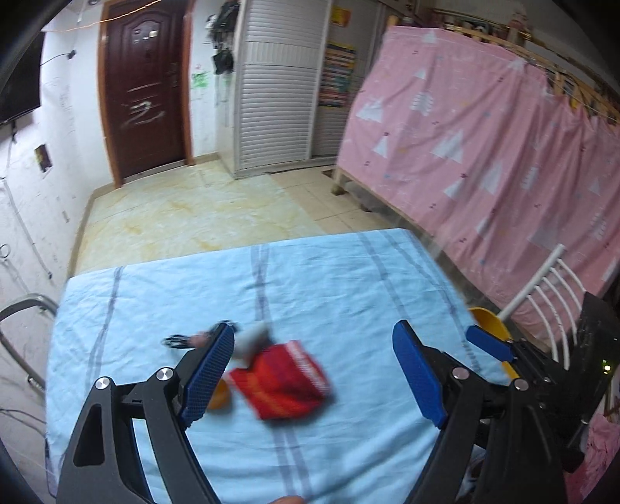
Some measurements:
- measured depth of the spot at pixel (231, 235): 142.7 centimeters
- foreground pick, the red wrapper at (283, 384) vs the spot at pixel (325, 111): the red wrapper at (283, 384)
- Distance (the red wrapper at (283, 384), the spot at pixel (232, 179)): 204.4 centimeters
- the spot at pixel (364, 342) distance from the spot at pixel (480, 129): 134.0 centimeters
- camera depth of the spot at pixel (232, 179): 192.0 centimeters
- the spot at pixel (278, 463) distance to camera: 14.5 centimeters
